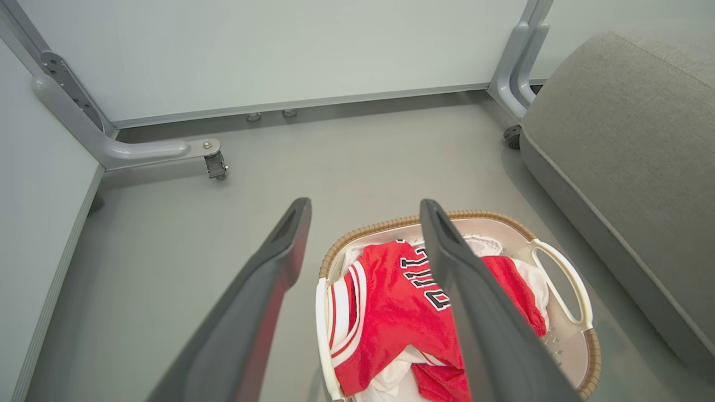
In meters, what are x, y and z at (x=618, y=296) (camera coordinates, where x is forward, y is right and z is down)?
(0.471, 0.465, 0.187)

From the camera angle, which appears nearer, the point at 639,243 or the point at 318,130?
the point at 639,243

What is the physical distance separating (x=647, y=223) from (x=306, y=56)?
25.34 inches

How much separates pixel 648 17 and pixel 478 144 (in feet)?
1.991

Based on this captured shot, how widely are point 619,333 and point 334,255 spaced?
496mm

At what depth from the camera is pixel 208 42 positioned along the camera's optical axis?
498 mm

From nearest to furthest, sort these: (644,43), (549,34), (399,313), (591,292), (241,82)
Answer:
1. (399,313)
2. (644,43)
3. (591,292)
4. (241,82)
5. (549,34)

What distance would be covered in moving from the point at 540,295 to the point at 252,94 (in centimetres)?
63.4

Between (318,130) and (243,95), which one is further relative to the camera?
(318,130)

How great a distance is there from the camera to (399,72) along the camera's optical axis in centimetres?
65.3

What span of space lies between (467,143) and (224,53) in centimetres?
58.7

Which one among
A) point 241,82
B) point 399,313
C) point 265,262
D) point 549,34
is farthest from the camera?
point 549,34

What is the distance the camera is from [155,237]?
49.4 centimetres

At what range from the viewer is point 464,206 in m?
0.574

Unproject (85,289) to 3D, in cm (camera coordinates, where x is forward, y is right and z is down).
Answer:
(43.1, -45.7, 16.3)

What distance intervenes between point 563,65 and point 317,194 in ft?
1.700

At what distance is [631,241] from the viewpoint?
15.64 inches

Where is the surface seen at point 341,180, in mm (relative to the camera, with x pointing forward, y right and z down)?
(603, -39, -27)

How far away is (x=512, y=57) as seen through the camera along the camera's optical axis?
0.685m

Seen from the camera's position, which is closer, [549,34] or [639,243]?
[639,243]

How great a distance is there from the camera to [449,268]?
0.265ft

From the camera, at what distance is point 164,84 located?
0.533 meters

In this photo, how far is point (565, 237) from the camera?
21.38 inches
